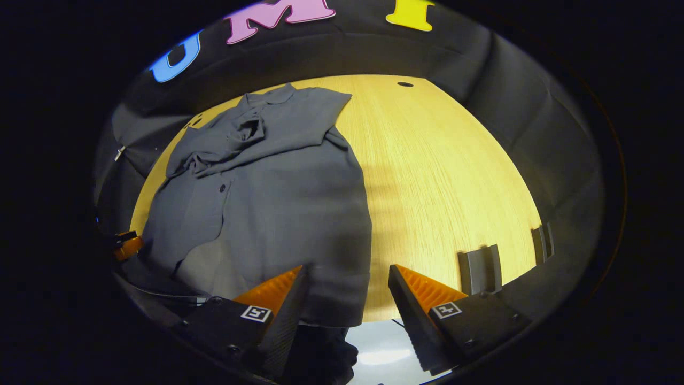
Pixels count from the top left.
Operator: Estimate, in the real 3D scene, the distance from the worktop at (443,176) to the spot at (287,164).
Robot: It's about 9.1 in.
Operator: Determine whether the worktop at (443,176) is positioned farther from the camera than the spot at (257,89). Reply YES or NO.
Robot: NO
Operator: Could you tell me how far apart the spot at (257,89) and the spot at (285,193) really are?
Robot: Roughly 25.3 in.
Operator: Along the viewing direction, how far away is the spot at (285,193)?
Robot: Roughly 8.6 in.
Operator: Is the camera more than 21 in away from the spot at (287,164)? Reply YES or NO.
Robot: NO
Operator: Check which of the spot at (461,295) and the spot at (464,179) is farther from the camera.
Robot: The spot at (464,179) is deeper.
